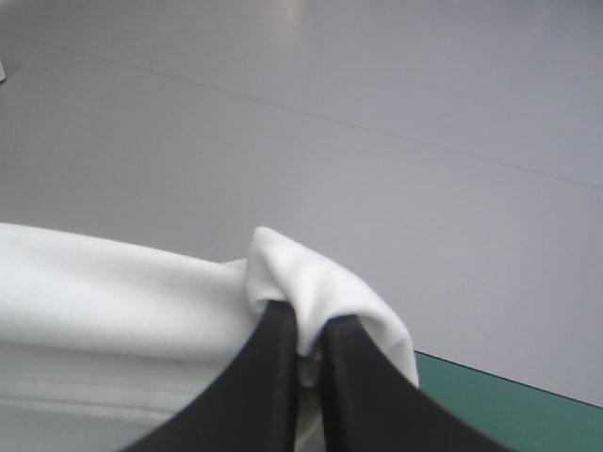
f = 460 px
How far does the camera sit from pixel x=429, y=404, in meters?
approx. 0.07 meters
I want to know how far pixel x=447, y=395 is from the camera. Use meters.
approx. 0.47 meters
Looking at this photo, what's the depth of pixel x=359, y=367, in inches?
approx. 3 inches
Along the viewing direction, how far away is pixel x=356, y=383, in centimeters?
approx. 8 centimeters
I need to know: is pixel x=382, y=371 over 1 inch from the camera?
yes
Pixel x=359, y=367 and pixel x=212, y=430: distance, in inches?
approx. 1 inch
